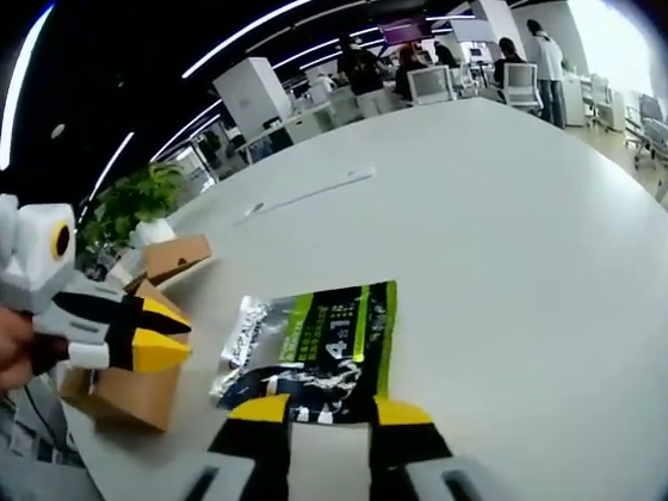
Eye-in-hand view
<question>What's the z-distance of the point at [266, 97] from the camera? A rough figure will do.</question>
<answer>Approximately 4487 mm.</answer>
<question>what is distance of the point at [150, 393] to the camera
A rough figure will do.</question>
<answer>Approximately 174 mm.</answer>
<question>Compute the depth of the point at [408, 321] in camera coordinates. A rough figure will do.</question>
<answer>Approximately 171 mm.</answer>
<question>Give an estimate of the distance between the point at [150, 393] and the point at [414, 393]. A rough figure will do.</question>
<answer>Approximately 248 mm.</answer>
